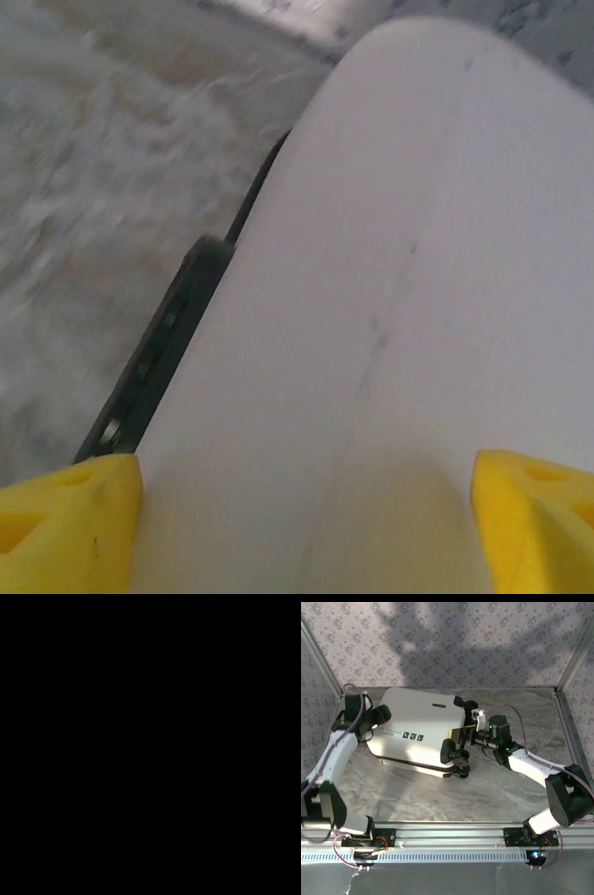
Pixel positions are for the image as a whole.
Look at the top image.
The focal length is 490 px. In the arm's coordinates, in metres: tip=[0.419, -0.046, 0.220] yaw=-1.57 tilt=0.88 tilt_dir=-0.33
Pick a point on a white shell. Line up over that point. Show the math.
White shell: pixel (455, 247)
Where the gripper would land: (293, 480)
Gap right in the picture ≈ 0.045 m
Gap up in the picture ≈ 0.059 m
Picture right, in the arm's axes = (cos(yaw), sin(yaw)) = (cos(-1.57), sin(-1.57)) = (0.001, -1.000)
Picture up, in the arm's axes = (-sin(yaw), cos(yaw)) = (1.000, 0.001)
Move = gap right * picture right + gap up * picture up = 0.045 * (0.001, -1.000) + 0.059 * (1.000, 0.001) = (0.059, -0.045) m
Goal = tip + move = (0.419, -0.046) + (0.059, -0.045) = (0.478, -0.091) m
Distance to move = sqrt(0.059^2 + (-0.045)^2) = 0.074 m
Already lined up (within 0.02 m)? 0.074 >= 0.02, so no
